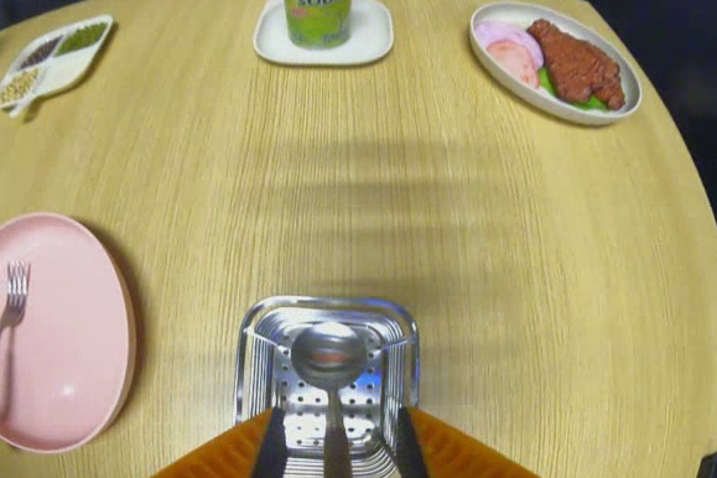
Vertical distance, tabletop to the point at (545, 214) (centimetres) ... 0
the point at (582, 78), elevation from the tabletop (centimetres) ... 3
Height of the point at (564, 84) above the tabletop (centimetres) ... 2
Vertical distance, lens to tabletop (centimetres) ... 26
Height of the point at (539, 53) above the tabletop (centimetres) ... 2
